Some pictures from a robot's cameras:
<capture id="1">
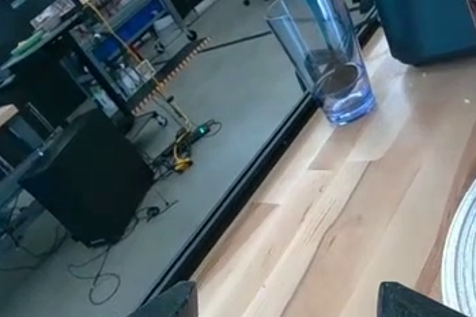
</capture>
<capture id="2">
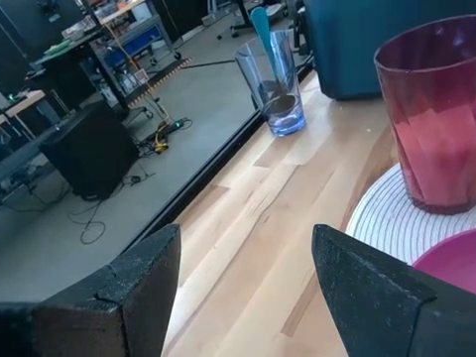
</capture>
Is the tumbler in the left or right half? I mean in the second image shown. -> right
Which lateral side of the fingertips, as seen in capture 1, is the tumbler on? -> right
